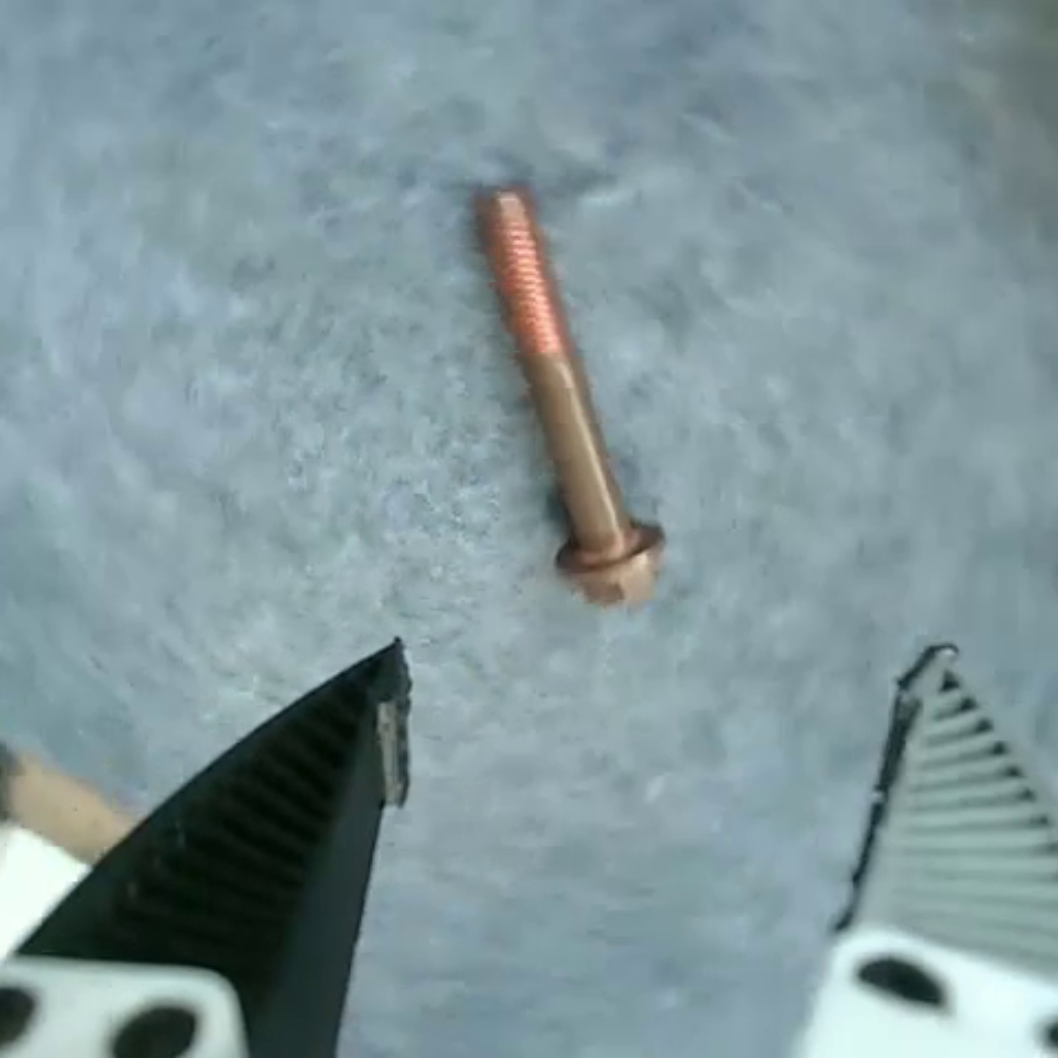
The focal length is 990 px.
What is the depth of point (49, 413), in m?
0.189
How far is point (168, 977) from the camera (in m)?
0.076
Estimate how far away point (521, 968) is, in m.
0.243
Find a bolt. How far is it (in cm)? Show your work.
Position in the image: (563, 395)
Endpoints: (521, 187), (623, 603)
Apparent span = √((623 − 521)² + (603 − 187)²) = 428 px
True span ≈ 7.9 cm
Distance = focal length × true span / apparent span = 990 × 7.9 / 428 = 18.3 cm
